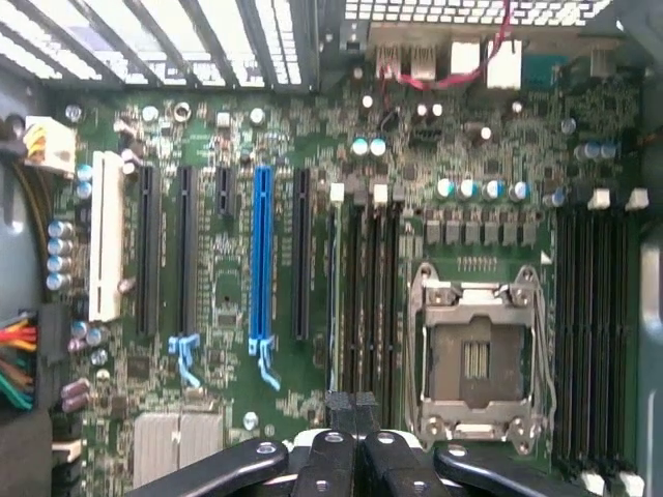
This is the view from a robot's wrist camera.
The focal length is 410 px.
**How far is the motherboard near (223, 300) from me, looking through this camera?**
22.2 cm.

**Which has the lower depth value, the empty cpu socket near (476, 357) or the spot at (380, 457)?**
The spot at (380, 457).

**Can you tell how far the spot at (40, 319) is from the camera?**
19.9 cm.

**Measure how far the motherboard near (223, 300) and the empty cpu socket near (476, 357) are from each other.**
14.1 cm.

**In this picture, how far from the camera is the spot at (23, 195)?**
20.9 cm.

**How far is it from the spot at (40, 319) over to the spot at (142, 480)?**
9.8 cm.

